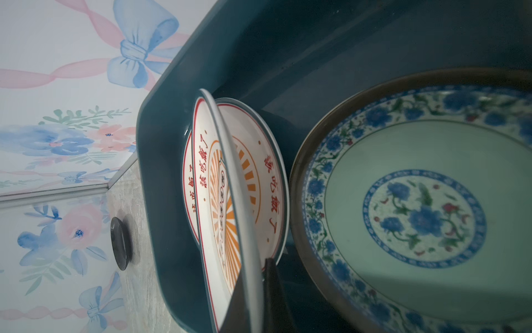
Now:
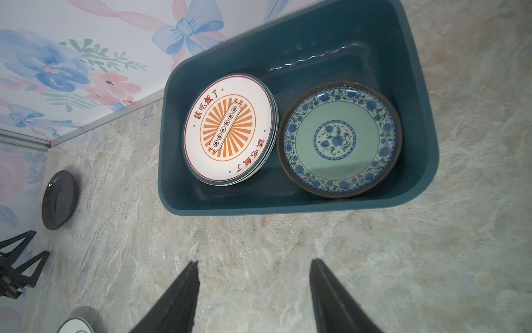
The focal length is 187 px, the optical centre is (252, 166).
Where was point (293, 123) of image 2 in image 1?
[316, 178]
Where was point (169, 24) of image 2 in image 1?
[112, 56]
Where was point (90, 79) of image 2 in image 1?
[91, 138]
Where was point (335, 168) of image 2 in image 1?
[426, 288]
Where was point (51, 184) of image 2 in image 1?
[112, 229]
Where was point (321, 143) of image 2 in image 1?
[382, 222]
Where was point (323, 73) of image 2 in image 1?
[366, 49]
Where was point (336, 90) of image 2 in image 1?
[406, 97]
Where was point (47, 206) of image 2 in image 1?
[115, 248]
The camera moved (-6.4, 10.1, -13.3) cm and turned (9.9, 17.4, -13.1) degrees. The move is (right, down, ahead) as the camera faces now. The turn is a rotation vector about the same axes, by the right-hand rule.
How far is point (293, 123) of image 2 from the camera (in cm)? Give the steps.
Match in image 1: (316, 178)
Lens distortion: small
Without the rotation = (316, 178) rotated by (-9.9, -17.4, 13.1) degrees = (250, 217)
Parallax in y = 217 - 123 = 94 px
Pixels from centre = 217 - 166 = 51 px
Depth = (focal length × move down - pixels from centre × move ahead) / parallax = (187 × 10.1 - 51 × (-13.3)) / 94 = (1888.7 - (-678.3)) / 94 = 2567 / 94 = 27.3 cm
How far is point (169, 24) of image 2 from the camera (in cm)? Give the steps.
Match in image 1: (112, 56)
Lens distortion: small, but non-square pixels can throw off triangulation
Depth ≈ 33.2 cm
